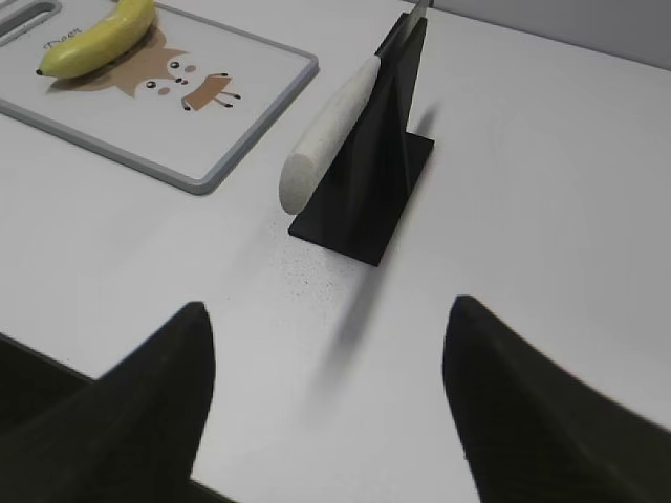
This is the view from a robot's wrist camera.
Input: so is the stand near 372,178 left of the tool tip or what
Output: No.
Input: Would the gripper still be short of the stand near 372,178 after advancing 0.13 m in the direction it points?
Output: Yes.
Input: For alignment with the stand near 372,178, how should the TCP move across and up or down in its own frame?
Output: 0.037 m right, 0.057 m down.
